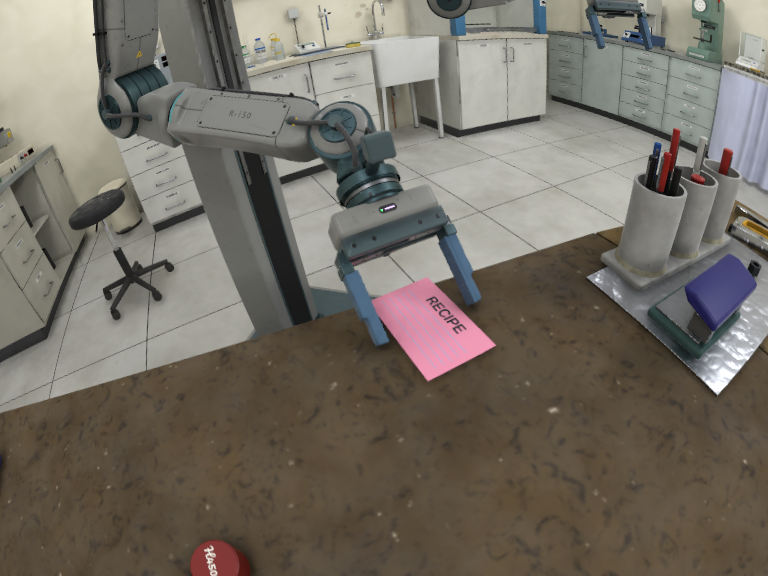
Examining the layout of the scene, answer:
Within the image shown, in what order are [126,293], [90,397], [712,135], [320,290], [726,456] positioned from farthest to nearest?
1. [712,135]
2. [126,293]
3. [320,290]
4. [90,397]
5. [726,456]

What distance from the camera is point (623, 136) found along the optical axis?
2.905m

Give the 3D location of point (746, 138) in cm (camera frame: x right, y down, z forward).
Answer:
(282.8, -116.6, 193.7)

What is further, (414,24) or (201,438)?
(414,24)

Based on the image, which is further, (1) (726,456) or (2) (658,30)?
(2) (658,30)

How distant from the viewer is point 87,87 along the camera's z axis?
202.6cm

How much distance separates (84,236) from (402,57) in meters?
2.938

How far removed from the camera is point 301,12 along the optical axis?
2475mm

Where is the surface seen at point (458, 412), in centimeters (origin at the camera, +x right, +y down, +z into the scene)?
(6.2, 10.4, 31.0)

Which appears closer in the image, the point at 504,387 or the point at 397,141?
the point at 504,387

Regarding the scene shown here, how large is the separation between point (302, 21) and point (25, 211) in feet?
8.131

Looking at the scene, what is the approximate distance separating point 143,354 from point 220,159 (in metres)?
1.215

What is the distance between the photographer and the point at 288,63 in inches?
83.88

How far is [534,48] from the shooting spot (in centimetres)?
275.2

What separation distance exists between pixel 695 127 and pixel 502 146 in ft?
6.135

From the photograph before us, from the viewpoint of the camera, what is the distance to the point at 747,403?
24.7 cm

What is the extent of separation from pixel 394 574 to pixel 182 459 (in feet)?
0.683

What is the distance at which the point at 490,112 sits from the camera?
2.945 meters

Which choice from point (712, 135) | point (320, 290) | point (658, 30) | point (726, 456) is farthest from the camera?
point (658, 30)

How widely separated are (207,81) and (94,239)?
9.257ft

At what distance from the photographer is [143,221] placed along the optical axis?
2.610 metres

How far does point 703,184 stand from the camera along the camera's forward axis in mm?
343

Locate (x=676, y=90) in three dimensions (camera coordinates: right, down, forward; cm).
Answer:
(258.8, -174.8, 244.9)
